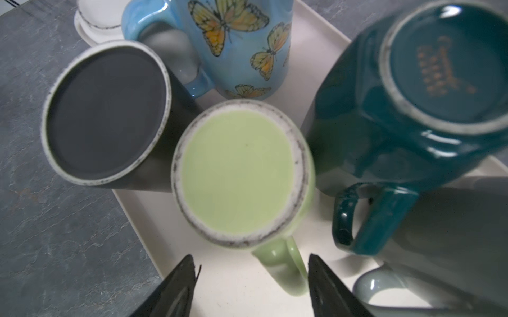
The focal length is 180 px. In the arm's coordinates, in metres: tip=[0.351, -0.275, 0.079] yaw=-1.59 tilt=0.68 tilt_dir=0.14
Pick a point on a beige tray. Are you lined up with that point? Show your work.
Beige tray: at (247, 288)
Where the gripper would land, going straight down: (260, 237)
Gap right in the picture ≈ -0.013 m
Gap up in the picture ≈ -0.040 m
Picture right, in the arm's axes = (cos(yaw), sin(yaw)) = (cos(-1.59), sin(-1.59)) = (-0.019, -1.000)
Picture up, in the arm's axes = (-sin(yaw), cos(yaw)) = (1.000, -0.019)
Move = gap right × picture right + gap up × picture up = -0.013 × (-0.019, -1.000) + (-0.040) × (1.000, -0.019) = (-0.040, 0.014) m
New position = tip + move = (0.351, -0.275) + (-0.040, 0.014) = (0.311, -0.261) m
Distance to move = √((-0.040)² + 0.014²) = 0.042 m
Lined up (within 0.02 m)? 0.042 ≥ 0.02, so no
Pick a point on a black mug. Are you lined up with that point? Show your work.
Black mug: at (104, 115)
Where the gripper would land, going straight down: (260, 237)
Gap right in the picture ≈ -0.077 m
Gap up in the picture ≈ 0.074 m
Picture right, in the arm's axes = (cos(yaw), sin(yaw)) = (cos(-1.59), sin(-1.59)) = (-0.019, -1.000)
Picture up, in the arm's axes = (-sin(yaw), cos(yaw)) = (1.000, -0.019)
Move = gap right × picture right + gap up × picture up = -0.077 × (-0.019, -1.000) + 0.074 × (1.000, -0.019) = (0.075, 0.076) m
New position = tip + move = (0.351, -0.275) + (0.075, 0.076) = (0.426, -0.199) m
Distance to move = √(0.075² + 0.076²) = 0.107 m
Lined up (within 0.02 m)? 0.107 ≥ 0.02, so no
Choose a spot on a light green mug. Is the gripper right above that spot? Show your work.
Light green mug: at (236, 169)
Where the gripper would land, going straight down: (260, 237)
Gap right in the picture ≈ -0.002 m
Gap up in the picture ≈ 0.043 m
Picture right, in the arm's axes = (cos(yaw), sin(yaw)) = (cos(-1.59), sin(-1.59)) = (-0.019, -1.000)
Picture up, in the arm's axes = (-sin(yaw), cos(yaw)) = (1.000, -0.019)
Move = gap right × picture right + gap up × picture up = -0.002 × (-0.019, -1.000) + 0.043 × (1.000, -0.019) = (0.043, 0.001) m
New position = tip + move = (0.351, -0.275) + (0.043, 0.001) = (0.394, -0.274) m
Distance to move = √(0.043² + 0.001²) = 0.043 m
Lined up (within 0.02 m)? 0.043 ≥ 0.02, so no
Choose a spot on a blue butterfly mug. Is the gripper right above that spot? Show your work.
Blue butterfly mug: at (241, 41)
Where the gripper would land, going straight down: (260, 237)
Gap right in the picture ≈ -0.004 m
Gap up in the picture ≈ 0.125 m
Picture right, in the arm's axes = (cos(yaw), sin(yaw)) = (cos(-1.59), sin(-1.59)) = (-0.019, -1.000)
Picture up, in the arm's axes = (-sin(yaw), cos(yaw)) = (1.000, -0.019)
Move = gap right × picture right + gap up × picture up = -0.004 × (-0.019, -1.000) + 0.125 × (1.000, -0.019) = (0.125, 0.002) m
New position = tip + move = (0.351, -0.275) + (0.125, 0.002) = (0.476, -0.273) m
Distance to move = √(0.125² + 0.002²) = 0.125 m
Lined up (within 0.02 m)? 0.125 ≥ 0.02, so no
